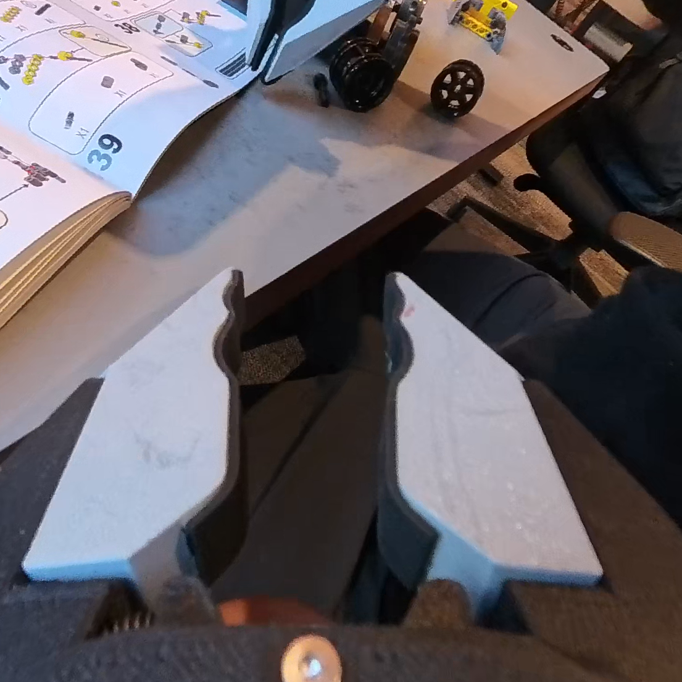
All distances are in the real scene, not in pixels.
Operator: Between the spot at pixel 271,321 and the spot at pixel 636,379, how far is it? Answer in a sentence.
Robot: The 3D distance between the spot at pixel 636,379 and the spot at pixel 271,321 comes to 0.293m.
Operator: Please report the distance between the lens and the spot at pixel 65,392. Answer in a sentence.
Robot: The image puts the spot at pixel 65,392 at a depth of 0.119m.
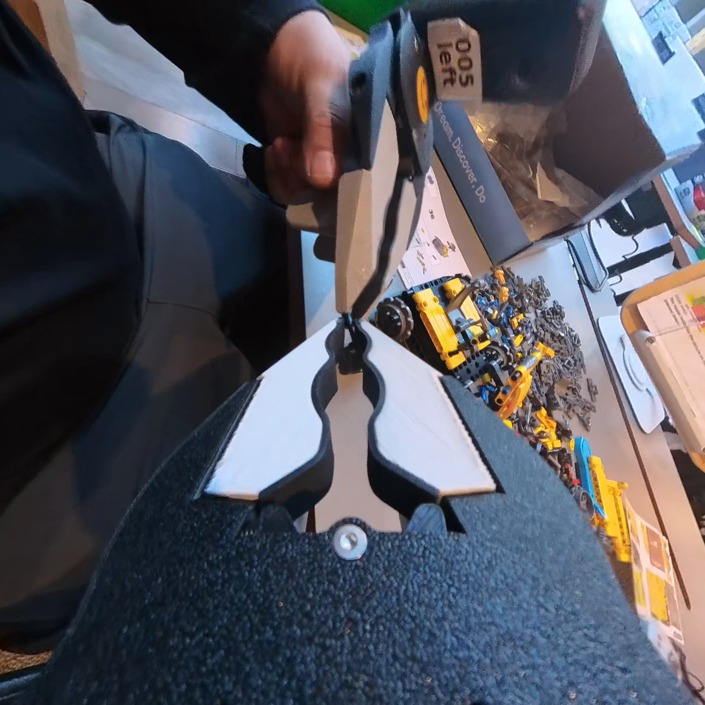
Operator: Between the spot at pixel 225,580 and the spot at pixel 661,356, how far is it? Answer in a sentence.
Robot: The 3D distance between the spot at pixel 661,356 and the spot at pixel 225,580 comes to 0.639m.
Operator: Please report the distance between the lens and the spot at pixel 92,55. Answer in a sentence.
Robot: The image puts the spot at pixel 92,55 at a depth of 0.904m.
